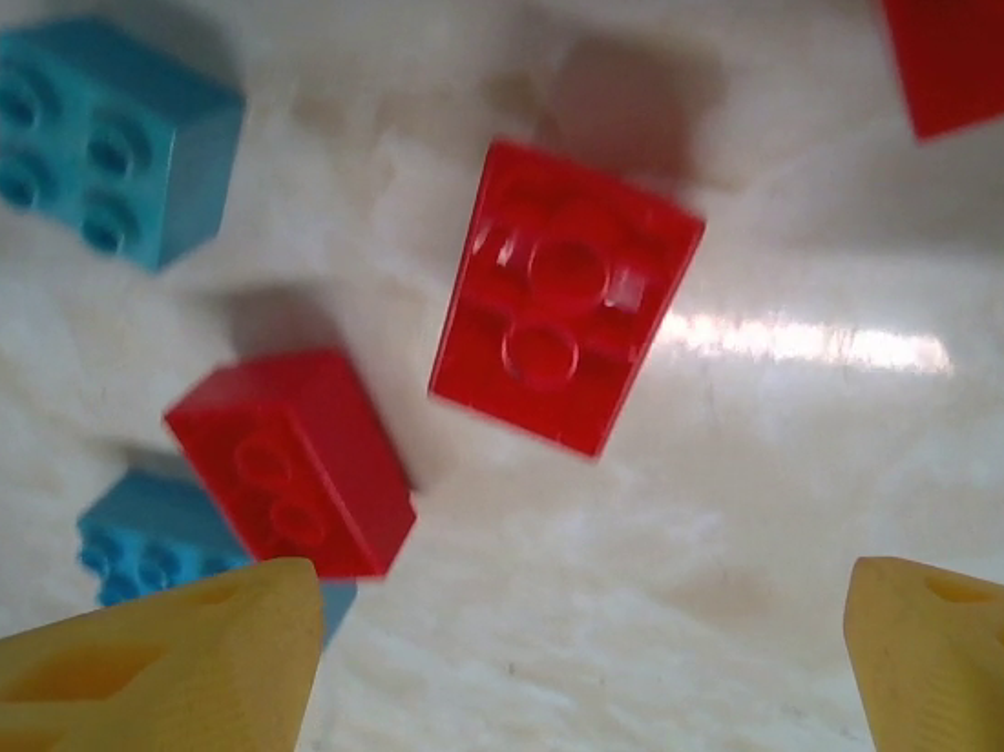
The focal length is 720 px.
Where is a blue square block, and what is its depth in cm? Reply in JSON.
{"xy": [108, 141], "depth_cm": 11.6}
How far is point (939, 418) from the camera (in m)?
0.132
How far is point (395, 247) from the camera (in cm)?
13.8
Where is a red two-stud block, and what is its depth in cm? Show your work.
Location: (566, 296)
Edge pixels: (461, 259), (654, 338)
Apparent size = sqrt((654 - 461)^2 + (338 - 259)^2) = 209 px
Physical size ≈ 3.1 cm
Depth = focal length * physical size / apparent size = 720 * 3.1 / 209 = 10.7 cm
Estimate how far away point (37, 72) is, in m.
0.112
